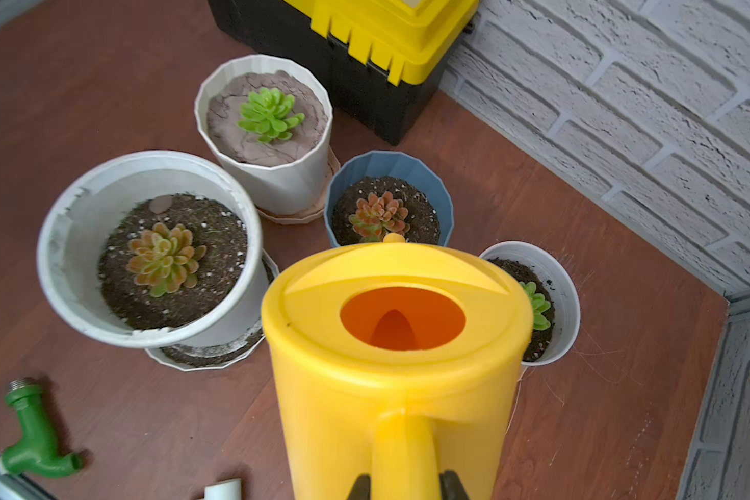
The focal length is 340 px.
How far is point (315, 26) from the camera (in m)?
0.403
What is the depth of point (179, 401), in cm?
39.2
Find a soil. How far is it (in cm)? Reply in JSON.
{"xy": [423, 220], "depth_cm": 40.2}
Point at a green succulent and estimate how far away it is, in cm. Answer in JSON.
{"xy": [267, 107], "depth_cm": 36.2}
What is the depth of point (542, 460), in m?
0.447
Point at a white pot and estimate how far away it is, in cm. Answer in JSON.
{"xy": [141, 175], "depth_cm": 32.3}
